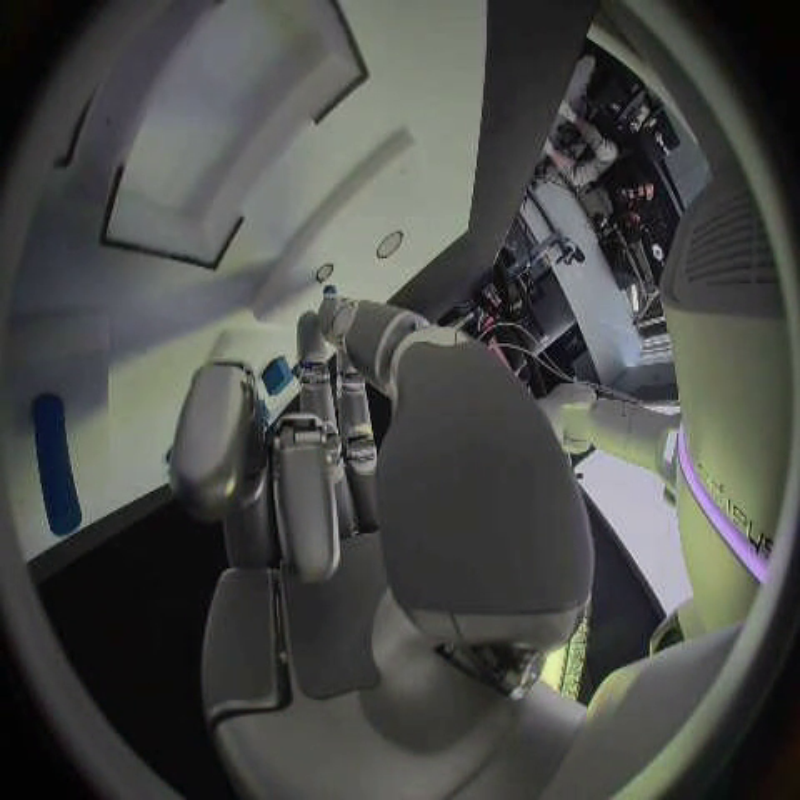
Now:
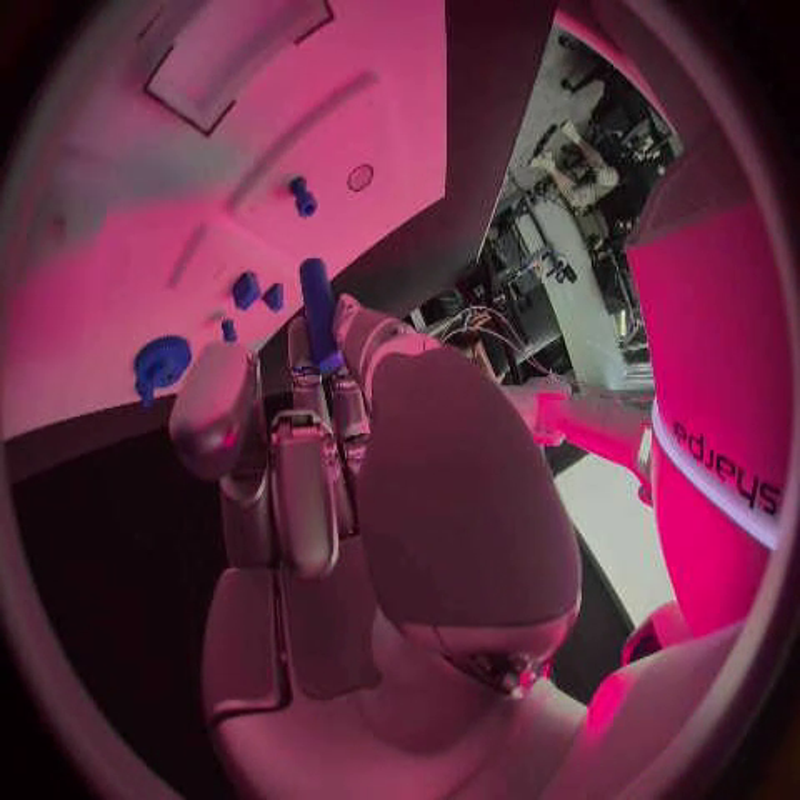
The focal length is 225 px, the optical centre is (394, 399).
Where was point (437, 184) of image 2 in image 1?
[461, 223]
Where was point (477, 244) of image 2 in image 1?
[492, 256]
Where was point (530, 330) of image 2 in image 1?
[544, 321]
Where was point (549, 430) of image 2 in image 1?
[575, 439]
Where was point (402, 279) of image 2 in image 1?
[422, 307]
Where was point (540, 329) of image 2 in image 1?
[554, 317]
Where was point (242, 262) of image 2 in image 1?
[270, 351]
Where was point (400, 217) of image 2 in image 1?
[424, 262]
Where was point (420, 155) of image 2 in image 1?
[448, 204]
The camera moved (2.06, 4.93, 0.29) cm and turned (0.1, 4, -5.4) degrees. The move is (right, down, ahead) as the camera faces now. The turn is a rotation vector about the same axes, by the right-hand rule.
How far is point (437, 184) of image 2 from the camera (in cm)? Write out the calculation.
Same point in image 1: (461, 223)
Lens distortion: too large to triangulate
Depth ≈ 19.4 cm
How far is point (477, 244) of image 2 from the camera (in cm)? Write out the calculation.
Same point in image 1: (492, 256)
Lens distortion: too large to triangulate
Depth ≈ 42.0 cm
